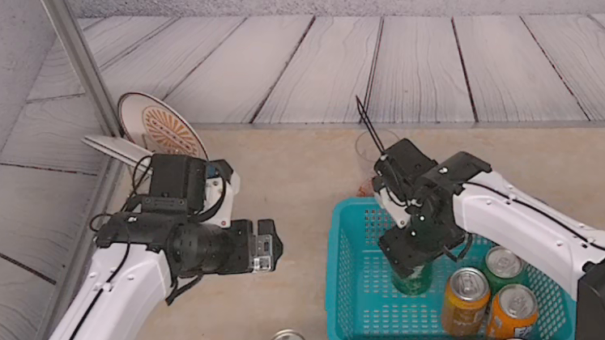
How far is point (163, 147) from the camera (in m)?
1.082
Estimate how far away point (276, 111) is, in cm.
124.8
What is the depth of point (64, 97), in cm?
109.2
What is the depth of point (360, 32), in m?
1.099
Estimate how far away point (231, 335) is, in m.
0.947
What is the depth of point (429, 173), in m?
0.719
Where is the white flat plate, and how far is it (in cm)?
(117, 150), 92.0 cm
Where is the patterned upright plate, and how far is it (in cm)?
(146, 121), 105.9 cm
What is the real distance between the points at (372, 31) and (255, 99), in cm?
28.9
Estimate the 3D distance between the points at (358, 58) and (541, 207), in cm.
60.3
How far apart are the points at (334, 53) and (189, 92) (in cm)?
30.8
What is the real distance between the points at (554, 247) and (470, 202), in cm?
10.9
